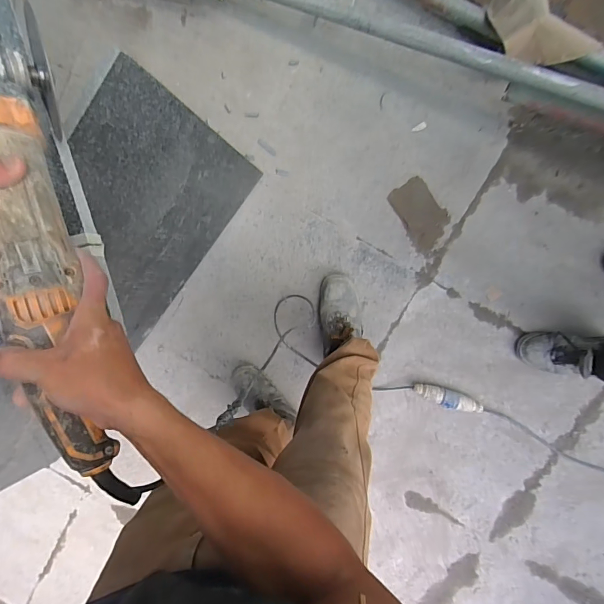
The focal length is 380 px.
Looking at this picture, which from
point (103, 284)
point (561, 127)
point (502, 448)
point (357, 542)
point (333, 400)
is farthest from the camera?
point (502, 448)

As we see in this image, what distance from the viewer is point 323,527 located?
301 millimetres

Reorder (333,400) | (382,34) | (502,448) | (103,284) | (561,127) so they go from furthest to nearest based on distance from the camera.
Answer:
(502,448) → (561,127) → (382,34) → (333,400) → (103,284)

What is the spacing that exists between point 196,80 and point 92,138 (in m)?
0.615

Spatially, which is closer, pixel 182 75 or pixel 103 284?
pixel 103 284

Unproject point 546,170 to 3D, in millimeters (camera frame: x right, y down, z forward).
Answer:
(653, -352, 1015)

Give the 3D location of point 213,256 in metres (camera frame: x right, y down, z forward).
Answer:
(-0.265, -0.136, 1.132)

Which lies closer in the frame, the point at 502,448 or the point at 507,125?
the point at 507,125

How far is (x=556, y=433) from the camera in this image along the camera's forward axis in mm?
1084

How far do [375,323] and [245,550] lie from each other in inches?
34.21

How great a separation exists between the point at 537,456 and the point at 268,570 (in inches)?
43.09

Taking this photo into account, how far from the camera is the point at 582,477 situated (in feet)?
3.532

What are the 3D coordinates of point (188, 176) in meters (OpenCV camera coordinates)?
(-0.241, -0.267, 0.806)

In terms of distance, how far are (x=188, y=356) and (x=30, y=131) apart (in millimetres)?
944

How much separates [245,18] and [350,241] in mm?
656

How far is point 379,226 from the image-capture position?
107.0 centimetres

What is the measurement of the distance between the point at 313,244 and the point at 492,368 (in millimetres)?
626

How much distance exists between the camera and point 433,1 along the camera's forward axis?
93.4 centimetres

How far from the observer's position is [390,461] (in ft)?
3.829

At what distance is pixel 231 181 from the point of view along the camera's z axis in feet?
3.134

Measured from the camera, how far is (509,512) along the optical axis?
111.7cm

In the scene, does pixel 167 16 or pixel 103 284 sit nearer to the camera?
pixel 103 284

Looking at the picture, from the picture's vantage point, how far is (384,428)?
3.788ft
